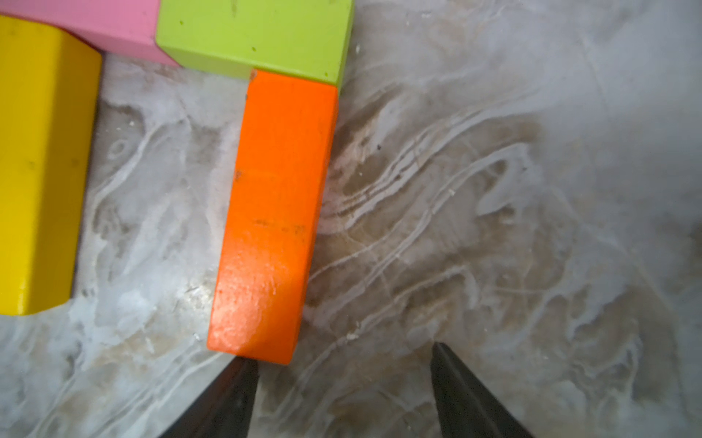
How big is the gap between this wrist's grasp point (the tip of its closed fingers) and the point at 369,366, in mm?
10

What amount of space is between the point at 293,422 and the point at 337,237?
7.2 cm

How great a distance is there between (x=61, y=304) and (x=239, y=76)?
0.341 feet

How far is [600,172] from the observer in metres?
0.09

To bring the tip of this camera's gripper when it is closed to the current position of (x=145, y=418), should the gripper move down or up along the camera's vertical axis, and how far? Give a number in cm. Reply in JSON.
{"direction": "down", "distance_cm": 2.5}

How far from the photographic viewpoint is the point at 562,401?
0.10m

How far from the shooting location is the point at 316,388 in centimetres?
9.8

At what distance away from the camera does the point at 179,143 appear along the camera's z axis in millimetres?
94

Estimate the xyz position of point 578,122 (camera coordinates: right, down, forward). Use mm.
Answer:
(88, -33, 93)

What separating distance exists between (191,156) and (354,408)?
0.11 m

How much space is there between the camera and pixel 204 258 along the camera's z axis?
96 millimetres

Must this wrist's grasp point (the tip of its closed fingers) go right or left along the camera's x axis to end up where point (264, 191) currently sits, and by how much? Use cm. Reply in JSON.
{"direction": "left", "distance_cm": 2.7}

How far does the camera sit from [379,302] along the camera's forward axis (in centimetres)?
9.6

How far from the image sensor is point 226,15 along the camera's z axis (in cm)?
7.7

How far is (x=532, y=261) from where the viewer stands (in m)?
0.10

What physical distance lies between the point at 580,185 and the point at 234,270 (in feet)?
0.43

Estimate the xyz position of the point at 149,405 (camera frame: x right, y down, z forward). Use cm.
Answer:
(-7.9, 7.0, 9.8)

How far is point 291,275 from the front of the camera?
81 mm

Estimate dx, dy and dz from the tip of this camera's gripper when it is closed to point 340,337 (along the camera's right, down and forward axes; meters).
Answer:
(-0.003, -0.007, 0.001)

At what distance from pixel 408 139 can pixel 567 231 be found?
7.0cm

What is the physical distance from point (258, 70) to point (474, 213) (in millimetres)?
90

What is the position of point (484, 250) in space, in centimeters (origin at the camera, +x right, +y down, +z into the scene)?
(5.4, 1.2, 9.5)
